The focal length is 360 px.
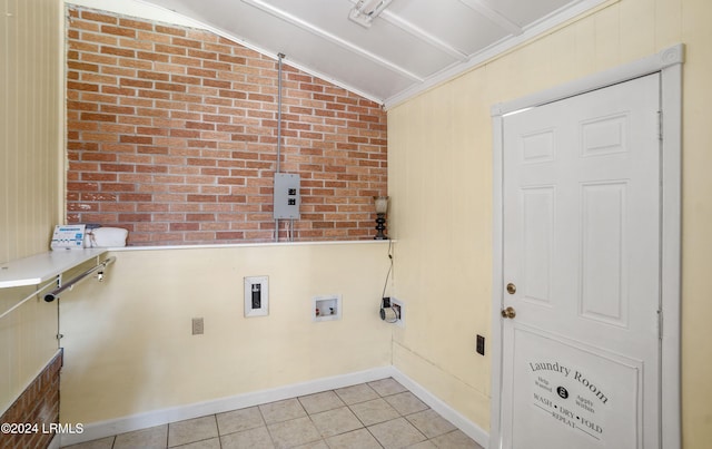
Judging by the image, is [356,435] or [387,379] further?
[387,379]

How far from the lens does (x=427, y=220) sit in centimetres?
286

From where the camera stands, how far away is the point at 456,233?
2.55 meters

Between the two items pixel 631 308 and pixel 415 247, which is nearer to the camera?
pixel 631 308

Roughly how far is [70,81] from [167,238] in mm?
1215

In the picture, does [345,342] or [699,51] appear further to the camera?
[345,342]

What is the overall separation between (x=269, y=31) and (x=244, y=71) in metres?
0.41

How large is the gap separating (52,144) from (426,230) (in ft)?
8.53

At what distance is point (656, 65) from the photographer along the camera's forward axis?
1461 mm

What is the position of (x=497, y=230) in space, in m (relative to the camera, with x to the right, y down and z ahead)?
(0.86, 0.03, 2.19)

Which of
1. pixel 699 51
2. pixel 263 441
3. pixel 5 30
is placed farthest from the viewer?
pixel 263 441

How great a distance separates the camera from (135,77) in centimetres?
258

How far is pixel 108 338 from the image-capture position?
2434mm

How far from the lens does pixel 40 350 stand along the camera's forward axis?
2035 millimetres

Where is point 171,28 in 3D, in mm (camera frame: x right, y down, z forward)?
(-1361, -1448, 2666)

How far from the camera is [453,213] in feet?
8.47

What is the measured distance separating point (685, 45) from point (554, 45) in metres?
0.59

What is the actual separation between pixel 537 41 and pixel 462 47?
1.52 ft

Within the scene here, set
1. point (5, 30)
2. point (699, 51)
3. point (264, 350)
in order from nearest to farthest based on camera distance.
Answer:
point (699, 51) < point (5, 30) < point (264, 350)

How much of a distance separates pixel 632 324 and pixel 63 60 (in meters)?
3.59

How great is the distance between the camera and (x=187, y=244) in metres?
2.72

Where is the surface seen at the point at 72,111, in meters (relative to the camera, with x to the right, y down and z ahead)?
(-1.91, -0.76, 2.44)

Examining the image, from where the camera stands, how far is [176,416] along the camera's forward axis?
8.47 ft
